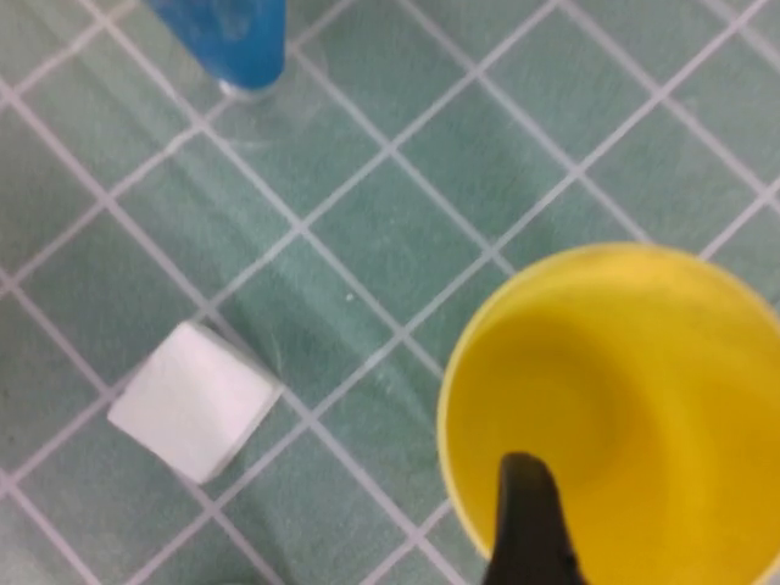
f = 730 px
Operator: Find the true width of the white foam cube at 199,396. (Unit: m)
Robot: About 0.039m.
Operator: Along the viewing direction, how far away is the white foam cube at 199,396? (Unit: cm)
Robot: I'd say 22.7cm.
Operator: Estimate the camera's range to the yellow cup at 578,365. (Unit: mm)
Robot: About 252mm from the camera.
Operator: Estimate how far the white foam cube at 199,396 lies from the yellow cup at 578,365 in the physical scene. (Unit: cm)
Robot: I'd say 12.6cm.
